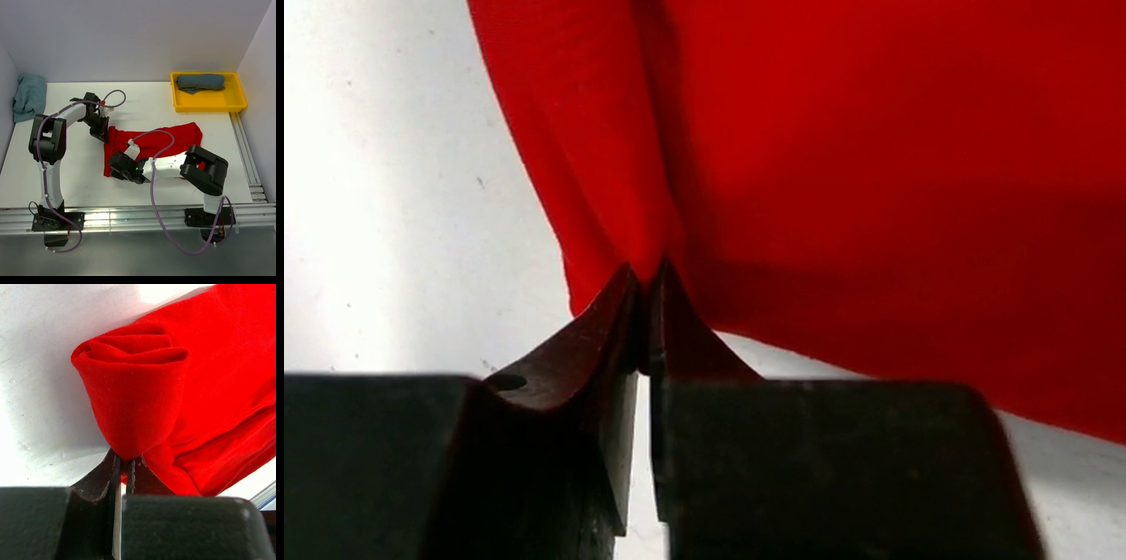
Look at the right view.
sensor-to-red t-shirt at 847,79 distance - 106 mm
hand lateral shift for the red t-shirt at 847,79 - 38 mm right
